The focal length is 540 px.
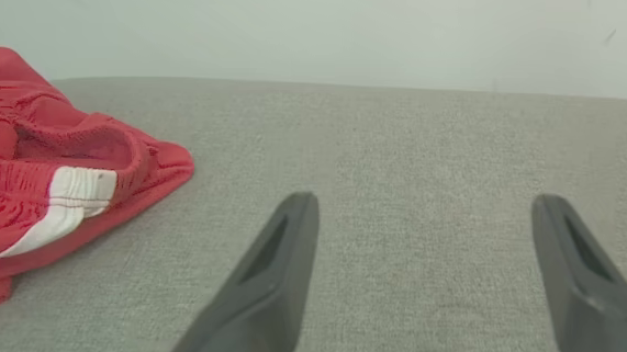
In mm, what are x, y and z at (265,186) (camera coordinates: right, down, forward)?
(-25, 6, 295)

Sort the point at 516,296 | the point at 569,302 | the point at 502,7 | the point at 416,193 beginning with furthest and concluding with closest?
the point at 502,7 > the point at 416,193 > the point at 516,296 > the point at 569,302

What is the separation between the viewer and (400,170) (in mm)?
298

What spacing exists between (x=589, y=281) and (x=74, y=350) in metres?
0.20

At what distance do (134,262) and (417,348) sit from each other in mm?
134

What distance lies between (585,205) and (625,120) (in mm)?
135

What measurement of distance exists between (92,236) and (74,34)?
43.6 cm

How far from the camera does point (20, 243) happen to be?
0.23m

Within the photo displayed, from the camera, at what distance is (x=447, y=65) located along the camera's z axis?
58.0cm

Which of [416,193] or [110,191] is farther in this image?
[416,193]

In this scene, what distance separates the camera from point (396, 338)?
0.20 m

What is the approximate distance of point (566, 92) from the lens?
574 mm

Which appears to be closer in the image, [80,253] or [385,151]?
[80,253]

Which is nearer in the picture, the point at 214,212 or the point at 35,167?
the point at 35,167

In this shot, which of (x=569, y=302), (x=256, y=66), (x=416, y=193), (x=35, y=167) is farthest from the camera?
(x=256, y=66)

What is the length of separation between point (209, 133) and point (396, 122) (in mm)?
122

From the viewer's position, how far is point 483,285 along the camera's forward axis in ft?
0.72

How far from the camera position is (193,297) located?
0.23 m

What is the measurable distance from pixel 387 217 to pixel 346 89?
19.1 centimetres

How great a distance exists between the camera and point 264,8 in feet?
1.90

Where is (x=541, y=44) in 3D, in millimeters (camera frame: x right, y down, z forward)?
(249, -146, 553)

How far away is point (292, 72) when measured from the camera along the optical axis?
609mm

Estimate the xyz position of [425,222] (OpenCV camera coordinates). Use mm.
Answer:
(56, 23, 259)
